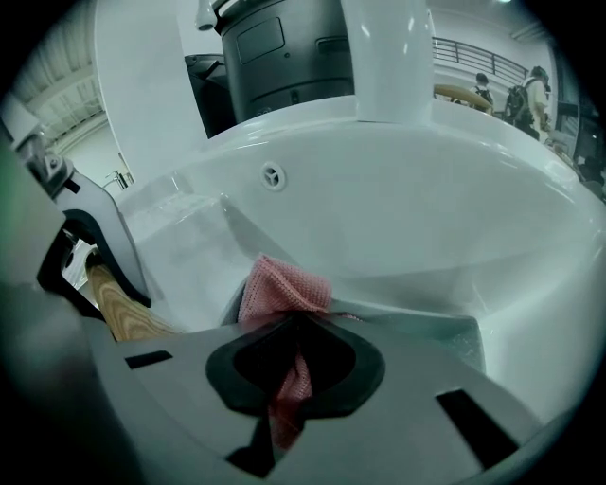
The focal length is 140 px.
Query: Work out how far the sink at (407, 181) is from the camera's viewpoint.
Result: About 6.9 centimetres.
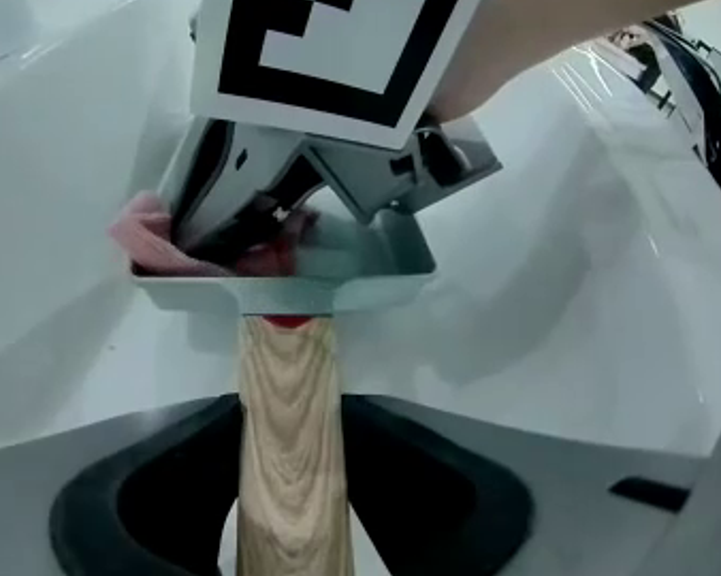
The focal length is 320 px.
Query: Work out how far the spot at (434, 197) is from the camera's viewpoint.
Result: About 16.6 centimetres.
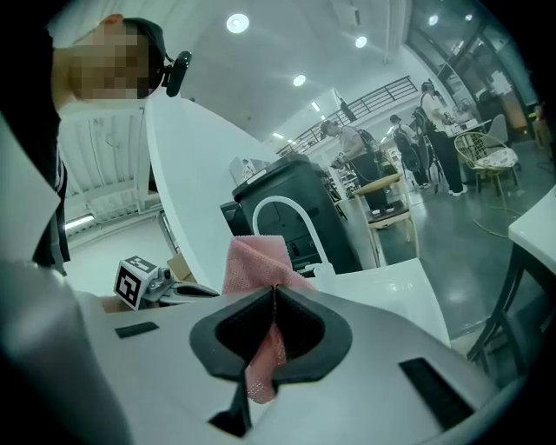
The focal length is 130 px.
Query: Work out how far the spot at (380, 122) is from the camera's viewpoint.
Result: About 363.6 centimetres.
